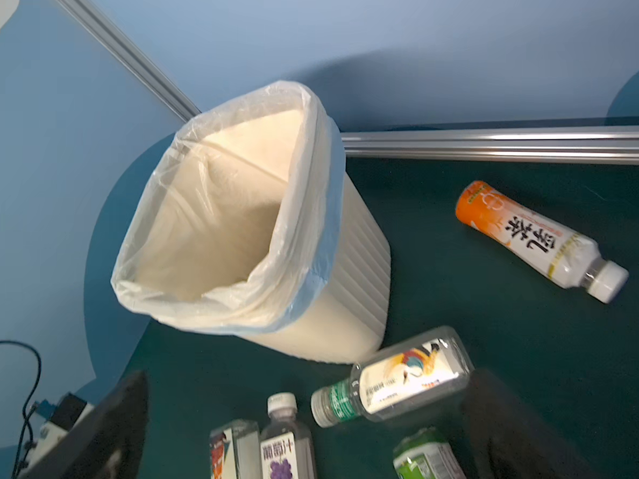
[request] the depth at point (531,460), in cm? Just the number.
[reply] 8
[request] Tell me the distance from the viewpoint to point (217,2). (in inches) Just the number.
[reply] 19
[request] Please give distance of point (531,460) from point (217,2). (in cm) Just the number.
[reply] 58
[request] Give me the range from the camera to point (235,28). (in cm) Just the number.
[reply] 52
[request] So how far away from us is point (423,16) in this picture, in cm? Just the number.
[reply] 39
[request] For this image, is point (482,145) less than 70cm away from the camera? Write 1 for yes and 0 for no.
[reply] 1
